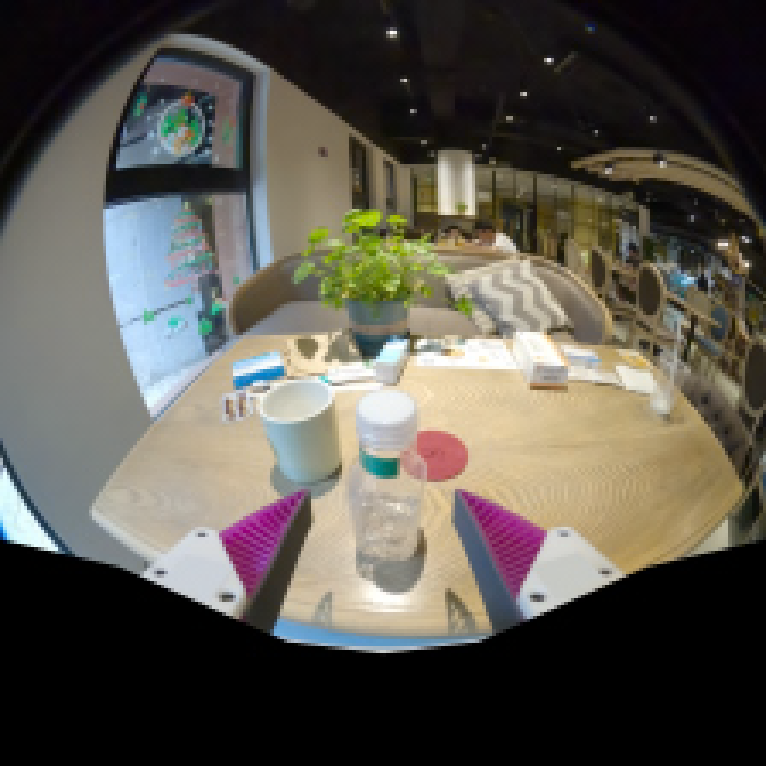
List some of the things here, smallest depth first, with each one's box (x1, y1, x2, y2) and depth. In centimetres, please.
clear plastic bottle: [349, 390, 427, 561], 19.7 cm
white mug: [260, 380, 342, 486], 36.4 cm
red round coaster: [417, 431, 468, 482], 36.5 cm
white tissue box: [513, 332, 568, 390], 48.9 cm
blue and white box: [373, 339, 410, 383], 51.0 cm
blue and white box: [233, 352, 287, 390], 53.8 cm
potted green plant: [294, 209, 451, 356], 54.0 cm
white paper sheet: [414, 339, 520, 369], 62.2 cm
gray zigzag pillow: [468, 270, 574, 335], 123.6 cm
beige sofa: [229, 253, 612, 345], 146.7 cm
wooden chair: [592, 246, 636, 318], 219.6 cm
white pendant lamp: [438, 150, 475, 215], 428.9 cm

